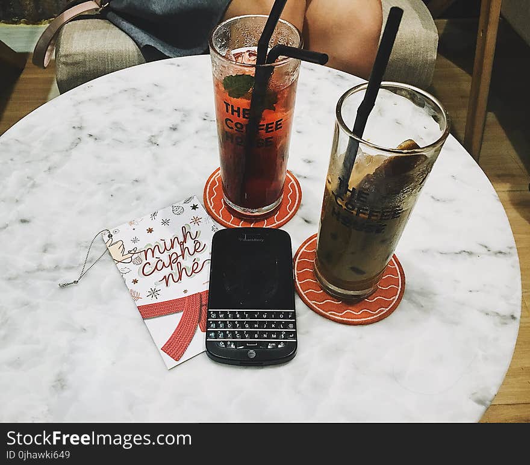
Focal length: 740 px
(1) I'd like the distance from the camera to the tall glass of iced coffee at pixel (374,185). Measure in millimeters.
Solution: 488 mm.
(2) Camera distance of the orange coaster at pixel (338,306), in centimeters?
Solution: 56.2 cm.
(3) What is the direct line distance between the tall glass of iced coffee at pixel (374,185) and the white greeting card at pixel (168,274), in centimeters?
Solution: 18.6 cm.
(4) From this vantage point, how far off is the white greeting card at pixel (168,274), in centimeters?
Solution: 58.0 cm.
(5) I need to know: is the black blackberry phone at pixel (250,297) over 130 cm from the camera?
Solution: No.
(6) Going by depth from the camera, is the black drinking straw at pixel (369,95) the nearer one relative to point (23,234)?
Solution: Yes.
